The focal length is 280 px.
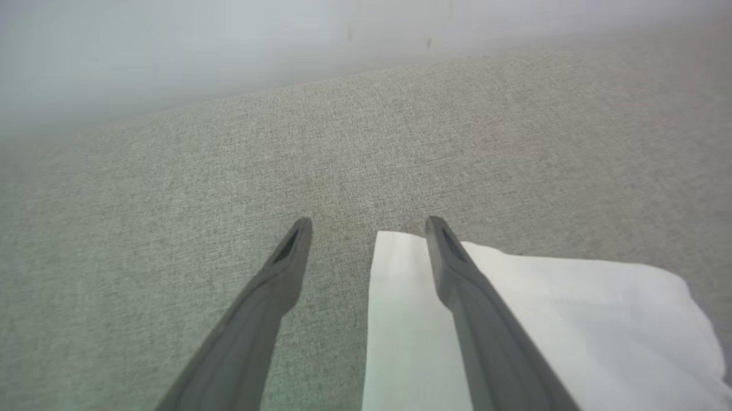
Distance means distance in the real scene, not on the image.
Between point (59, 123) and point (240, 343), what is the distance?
1.306 ft

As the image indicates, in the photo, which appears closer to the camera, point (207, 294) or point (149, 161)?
point (207, 294)

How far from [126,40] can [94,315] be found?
26.5 centimetres

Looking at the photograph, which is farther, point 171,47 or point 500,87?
point 171,47

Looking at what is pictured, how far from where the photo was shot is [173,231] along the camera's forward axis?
11.8 cm

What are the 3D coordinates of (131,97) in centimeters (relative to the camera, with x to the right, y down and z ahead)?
(-25.0, -13.0, 28.8)

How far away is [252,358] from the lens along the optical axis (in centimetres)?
6.4

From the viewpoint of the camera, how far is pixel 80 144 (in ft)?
0.461

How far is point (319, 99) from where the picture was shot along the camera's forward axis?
0.149 metres

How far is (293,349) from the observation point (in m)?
0.102

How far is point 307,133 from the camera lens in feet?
0.456

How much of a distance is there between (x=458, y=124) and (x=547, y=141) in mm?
45

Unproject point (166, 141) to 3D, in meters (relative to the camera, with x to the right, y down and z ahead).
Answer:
(-0.102, -0.039, 0.141)

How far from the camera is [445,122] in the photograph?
141 mm

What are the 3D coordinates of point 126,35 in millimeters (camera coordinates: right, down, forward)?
(-213, -164, 236)

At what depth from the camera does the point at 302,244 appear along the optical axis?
3.73 inches

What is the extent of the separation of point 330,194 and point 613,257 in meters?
0.126

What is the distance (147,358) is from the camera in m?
0.101

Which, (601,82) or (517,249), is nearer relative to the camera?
(517,249)

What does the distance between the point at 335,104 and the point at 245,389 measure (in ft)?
0.432

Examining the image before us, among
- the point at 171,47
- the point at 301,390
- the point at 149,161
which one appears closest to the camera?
the point at 301,390

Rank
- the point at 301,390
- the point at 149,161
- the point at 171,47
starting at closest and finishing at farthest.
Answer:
the point at 301,390 → the point at 149,161 → the point at 171,47

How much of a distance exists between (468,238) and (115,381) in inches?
5.81
